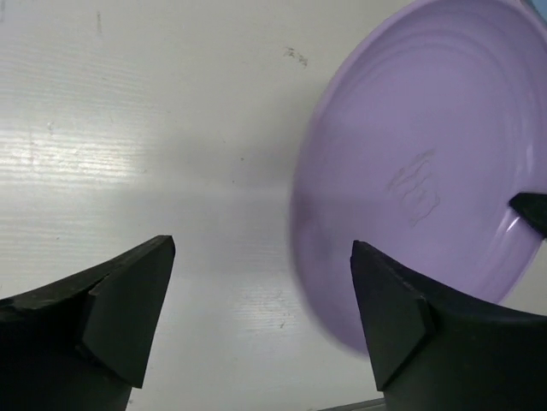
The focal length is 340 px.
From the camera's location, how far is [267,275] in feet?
1.124

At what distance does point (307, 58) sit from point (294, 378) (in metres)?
0.338

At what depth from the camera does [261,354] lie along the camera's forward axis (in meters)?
0.351

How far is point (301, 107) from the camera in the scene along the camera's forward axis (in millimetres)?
335

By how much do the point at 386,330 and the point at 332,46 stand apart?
0.312 m

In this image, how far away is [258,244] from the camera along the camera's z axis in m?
0.335

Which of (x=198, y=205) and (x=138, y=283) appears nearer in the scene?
(x=138, y=283)

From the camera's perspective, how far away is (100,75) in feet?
0.893

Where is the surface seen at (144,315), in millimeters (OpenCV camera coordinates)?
(-46, 38, 119)

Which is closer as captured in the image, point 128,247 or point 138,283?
point 138,283

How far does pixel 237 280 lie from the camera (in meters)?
0.332

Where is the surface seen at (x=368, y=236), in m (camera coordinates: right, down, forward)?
(0.057, 0.017, 0.203)

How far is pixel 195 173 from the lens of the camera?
1.008 feet

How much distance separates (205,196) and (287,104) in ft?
0.394

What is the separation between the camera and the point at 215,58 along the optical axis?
11.89 inches

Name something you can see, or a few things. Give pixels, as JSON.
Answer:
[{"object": "plate", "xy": [427, 171]}]

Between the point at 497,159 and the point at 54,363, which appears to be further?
the point at 497,159

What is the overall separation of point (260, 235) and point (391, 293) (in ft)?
0.792
